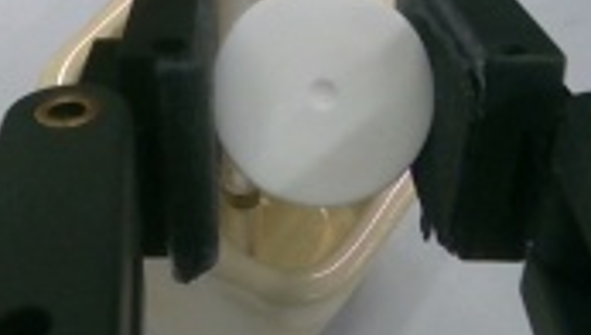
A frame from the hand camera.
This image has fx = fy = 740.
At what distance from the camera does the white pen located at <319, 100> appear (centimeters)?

10.0 centimeters

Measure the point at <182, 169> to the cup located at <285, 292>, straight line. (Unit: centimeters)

6.4 centimeters

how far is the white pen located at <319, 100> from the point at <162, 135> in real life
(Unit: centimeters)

2.4 centimeters

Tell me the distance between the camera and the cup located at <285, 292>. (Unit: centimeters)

14.7 centimeters

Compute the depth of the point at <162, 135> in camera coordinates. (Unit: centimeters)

8.6 centimeters

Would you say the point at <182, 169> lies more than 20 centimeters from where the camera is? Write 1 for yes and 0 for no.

0

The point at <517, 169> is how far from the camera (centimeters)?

9.0 centimeters

